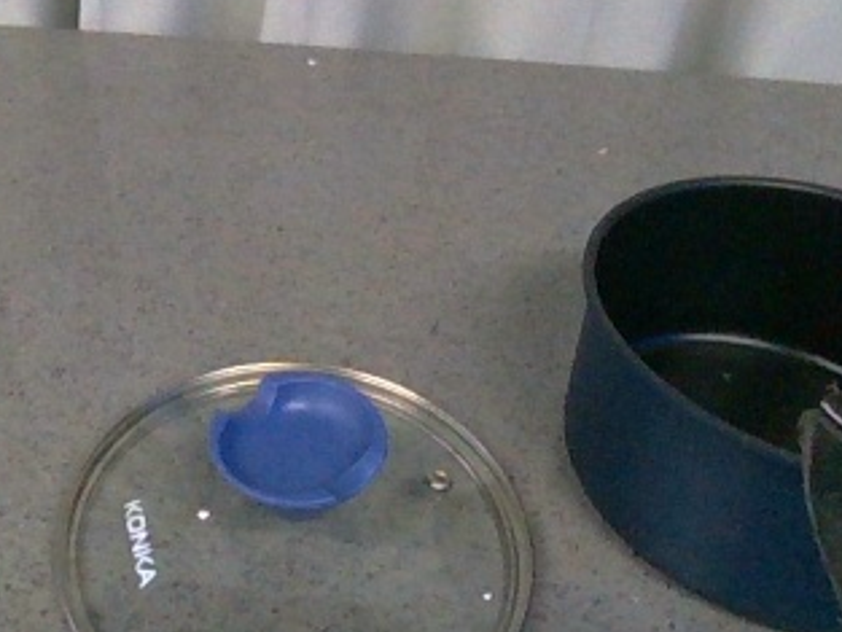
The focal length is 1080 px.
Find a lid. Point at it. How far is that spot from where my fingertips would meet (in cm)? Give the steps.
Where the fingertips would meet: at (357, 424), depth ≈ 10.2 cm
Lid: at (294, 571), depth ≈ 37.5 cm
Forward = object depth - fingertip depth = 37.5 - 10.2 = 27.3 cm
Right of the fingertips ≈ 0.2 cm
Down from the fingertips ≈ 10.9 cm
Straight-line distance = √(forward² + right² + down²) = √(27.3² + 0.2² + 10.9²) = 29.4 cm
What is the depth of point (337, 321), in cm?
49.6
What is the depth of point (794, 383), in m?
0.458
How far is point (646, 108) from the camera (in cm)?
67.9
